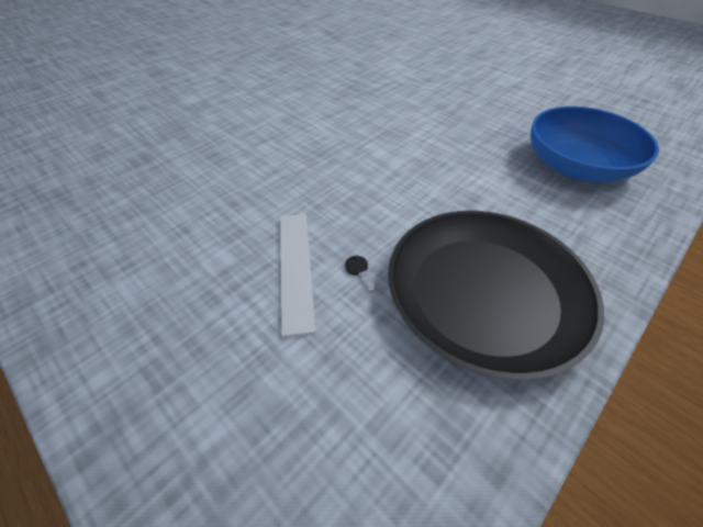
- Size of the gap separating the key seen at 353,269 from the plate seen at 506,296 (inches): 0.7
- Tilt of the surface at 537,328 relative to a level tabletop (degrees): 0
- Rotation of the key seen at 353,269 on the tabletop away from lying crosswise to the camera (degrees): 74
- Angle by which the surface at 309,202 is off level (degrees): 0
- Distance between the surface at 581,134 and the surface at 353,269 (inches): 13.4
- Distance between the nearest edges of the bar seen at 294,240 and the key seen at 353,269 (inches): 1.2
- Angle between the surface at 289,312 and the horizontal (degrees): 0
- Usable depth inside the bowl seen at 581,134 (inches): 1.3
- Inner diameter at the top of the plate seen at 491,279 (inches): 6.1
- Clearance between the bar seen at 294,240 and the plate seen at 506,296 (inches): 2.4
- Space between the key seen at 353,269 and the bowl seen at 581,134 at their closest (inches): 8.9
